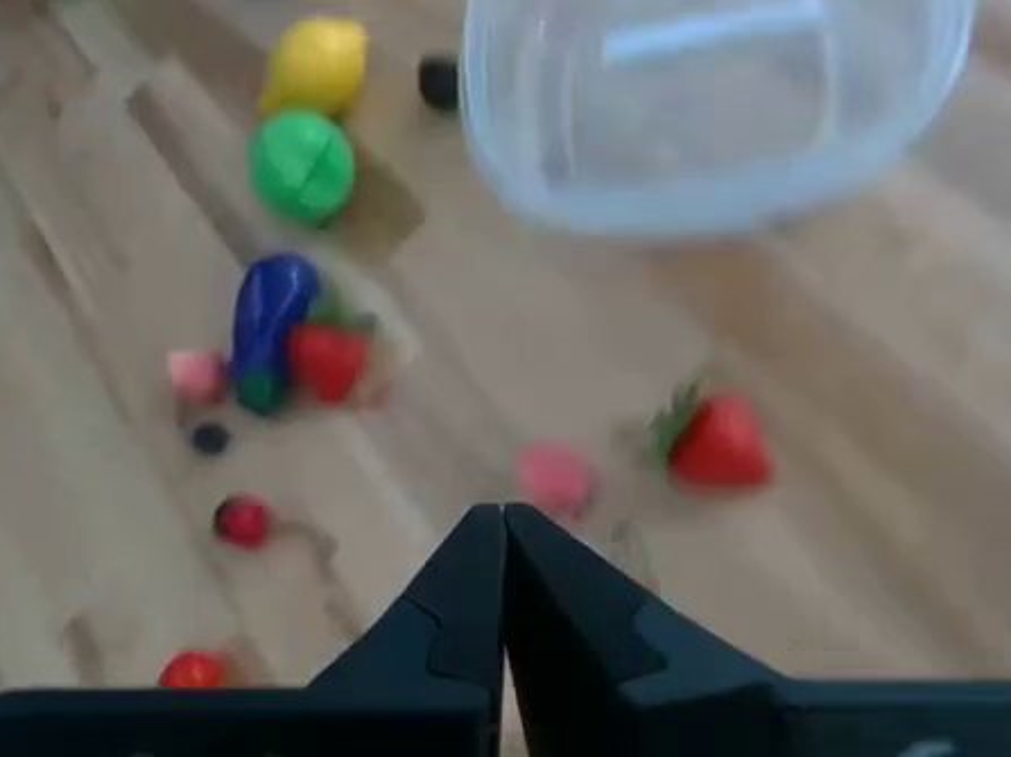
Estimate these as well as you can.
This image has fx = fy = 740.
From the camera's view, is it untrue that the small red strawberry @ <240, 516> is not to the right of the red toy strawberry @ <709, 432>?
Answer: no
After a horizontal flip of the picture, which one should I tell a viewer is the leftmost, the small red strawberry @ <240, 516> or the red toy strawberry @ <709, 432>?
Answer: the red toy strawberry
